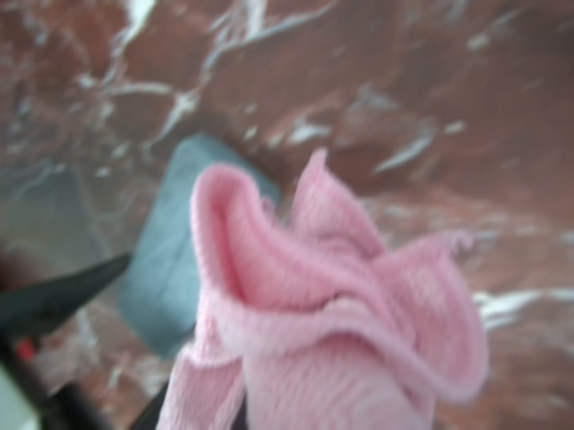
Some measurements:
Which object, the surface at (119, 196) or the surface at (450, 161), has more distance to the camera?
surface at (119, 196)
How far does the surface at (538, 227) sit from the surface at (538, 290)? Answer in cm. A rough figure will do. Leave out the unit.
4
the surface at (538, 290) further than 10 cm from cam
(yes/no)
yes
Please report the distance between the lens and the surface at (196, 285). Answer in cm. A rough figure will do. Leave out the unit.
17
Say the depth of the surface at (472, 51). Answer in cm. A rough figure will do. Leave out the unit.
13
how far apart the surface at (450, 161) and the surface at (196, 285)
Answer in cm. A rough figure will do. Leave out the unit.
18
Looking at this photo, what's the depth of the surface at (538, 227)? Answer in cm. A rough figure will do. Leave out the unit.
14
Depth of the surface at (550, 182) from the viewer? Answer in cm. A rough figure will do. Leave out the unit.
13
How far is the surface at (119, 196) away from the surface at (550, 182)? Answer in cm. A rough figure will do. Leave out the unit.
30
